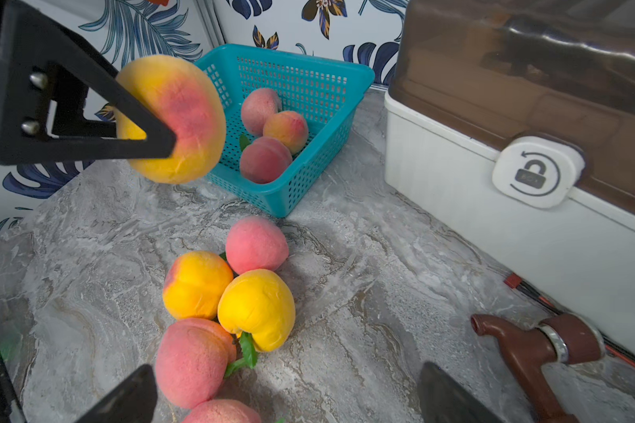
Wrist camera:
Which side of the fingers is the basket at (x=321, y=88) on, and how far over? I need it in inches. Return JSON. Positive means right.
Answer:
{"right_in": 1.9}
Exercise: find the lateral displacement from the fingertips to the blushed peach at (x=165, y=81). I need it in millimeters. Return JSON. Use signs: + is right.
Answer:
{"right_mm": -75}
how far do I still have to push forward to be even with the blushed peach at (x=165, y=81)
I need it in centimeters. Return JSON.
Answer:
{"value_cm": 11.4}
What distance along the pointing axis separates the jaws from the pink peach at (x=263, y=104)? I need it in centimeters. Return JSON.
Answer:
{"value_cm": 43.3}
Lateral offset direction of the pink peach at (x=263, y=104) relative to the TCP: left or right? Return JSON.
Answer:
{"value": "left"}
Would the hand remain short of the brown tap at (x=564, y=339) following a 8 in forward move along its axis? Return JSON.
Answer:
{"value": false}
